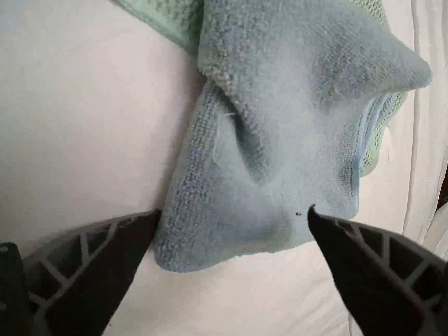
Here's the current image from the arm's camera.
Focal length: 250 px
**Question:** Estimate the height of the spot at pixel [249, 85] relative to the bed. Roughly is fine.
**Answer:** About 2 cm.

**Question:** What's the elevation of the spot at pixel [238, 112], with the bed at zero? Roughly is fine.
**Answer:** About 2 cm.

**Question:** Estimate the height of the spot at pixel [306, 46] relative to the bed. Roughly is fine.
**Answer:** About 3 cm.

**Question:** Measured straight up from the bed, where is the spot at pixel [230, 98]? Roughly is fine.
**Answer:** About 2 cm.

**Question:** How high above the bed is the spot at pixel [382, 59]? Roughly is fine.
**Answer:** About 5 cm.

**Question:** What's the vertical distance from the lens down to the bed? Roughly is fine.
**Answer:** About 10 cm.

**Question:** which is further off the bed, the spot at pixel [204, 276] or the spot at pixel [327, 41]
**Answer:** The spot at pixel [327, 41].

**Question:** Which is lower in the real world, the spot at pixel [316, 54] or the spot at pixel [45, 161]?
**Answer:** The spot at pixel [45, 161].

